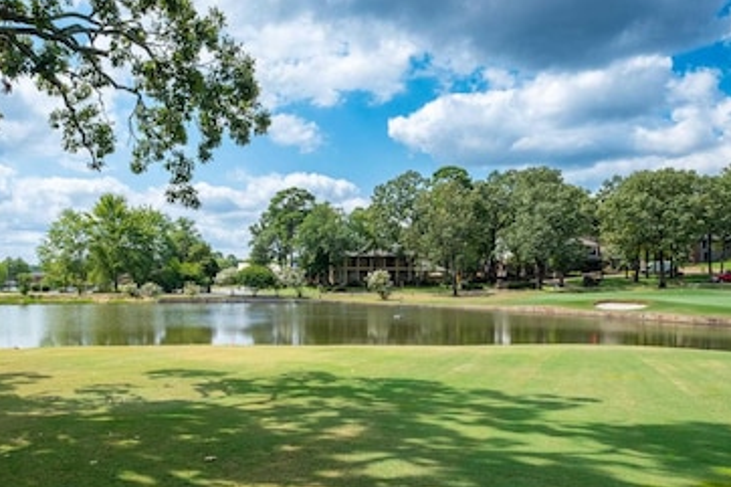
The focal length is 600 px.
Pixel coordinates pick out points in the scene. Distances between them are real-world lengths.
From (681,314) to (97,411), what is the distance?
4276 cm

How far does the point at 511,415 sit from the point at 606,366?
6.18 meters

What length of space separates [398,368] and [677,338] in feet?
77.6

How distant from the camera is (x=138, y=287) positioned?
73.5 meters

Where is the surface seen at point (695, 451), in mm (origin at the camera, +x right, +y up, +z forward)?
(3197, -2093, 6546)

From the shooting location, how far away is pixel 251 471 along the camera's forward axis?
16.2 feet

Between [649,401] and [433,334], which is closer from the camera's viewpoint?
[649,401]

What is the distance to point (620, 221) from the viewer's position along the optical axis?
68945 mm

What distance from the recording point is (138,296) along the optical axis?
71567mm

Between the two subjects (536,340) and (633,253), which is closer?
(536,340)

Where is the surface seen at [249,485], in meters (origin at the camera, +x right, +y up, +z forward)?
(-0.91, -1.91, 4.55)

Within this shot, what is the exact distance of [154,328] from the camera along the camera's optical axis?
34.5 metres

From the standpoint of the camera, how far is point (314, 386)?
10.0 m

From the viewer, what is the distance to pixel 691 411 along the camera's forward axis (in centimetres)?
889

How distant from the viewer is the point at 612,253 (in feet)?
281

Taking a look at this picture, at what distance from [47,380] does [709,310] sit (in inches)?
1727

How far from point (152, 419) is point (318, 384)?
3971 millimetres

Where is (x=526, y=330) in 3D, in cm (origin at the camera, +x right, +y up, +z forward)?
(868, -499, 3578)

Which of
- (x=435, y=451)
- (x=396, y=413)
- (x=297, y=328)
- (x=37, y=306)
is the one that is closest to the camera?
(x=435, y=451)

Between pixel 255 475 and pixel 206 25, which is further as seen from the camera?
pixel 206 25

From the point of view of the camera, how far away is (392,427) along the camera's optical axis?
710 centimetres

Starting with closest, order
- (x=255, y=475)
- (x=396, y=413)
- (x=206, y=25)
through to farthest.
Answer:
(x=255, y=475), (x=396, y=413), (x=206, y=25)

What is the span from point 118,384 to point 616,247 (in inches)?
2857
